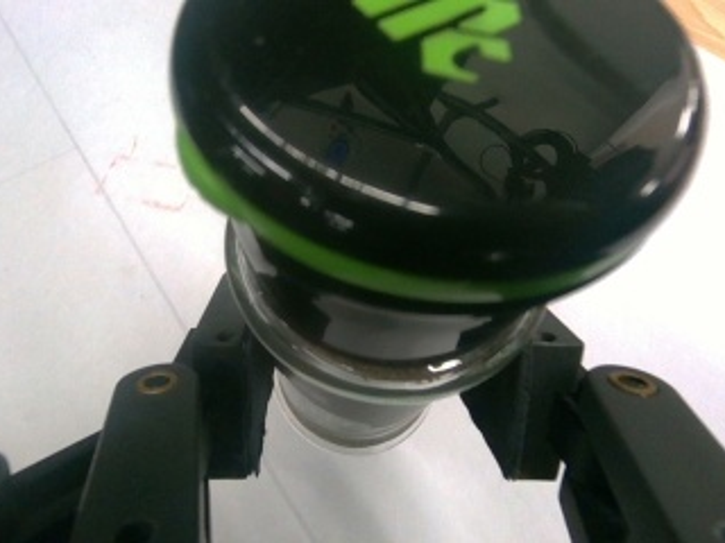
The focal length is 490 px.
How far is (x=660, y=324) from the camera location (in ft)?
0.65

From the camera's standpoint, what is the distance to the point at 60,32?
0.27 m

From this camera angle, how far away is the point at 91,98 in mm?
241

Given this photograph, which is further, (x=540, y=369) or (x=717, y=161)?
(x=717, y=161)

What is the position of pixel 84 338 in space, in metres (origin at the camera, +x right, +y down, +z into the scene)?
(-0.107, 0.026, 0.180)

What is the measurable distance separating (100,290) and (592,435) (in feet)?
0.60

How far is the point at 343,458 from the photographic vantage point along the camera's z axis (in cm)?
16.5

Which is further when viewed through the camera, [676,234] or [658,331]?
[676,234]

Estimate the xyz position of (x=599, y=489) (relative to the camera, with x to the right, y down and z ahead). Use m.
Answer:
(0.031, 0.028, 0.067)

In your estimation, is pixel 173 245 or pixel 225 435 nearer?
pixel 225 435

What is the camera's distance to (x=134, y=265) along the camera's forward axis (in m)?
0.20

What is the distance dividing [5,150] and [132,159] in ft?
0.21

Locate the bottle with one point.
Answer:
(372, 374)

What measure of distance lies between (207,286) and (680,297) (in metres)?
0.19

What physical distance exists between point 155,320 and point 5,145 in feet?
0.42

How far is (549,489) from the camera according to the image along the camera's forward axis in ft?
0.54

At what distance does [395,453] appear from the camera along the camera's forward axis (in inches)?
6.59

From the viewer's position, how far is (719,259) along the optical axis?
0.21m

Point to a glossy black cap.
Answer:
[440, 136]
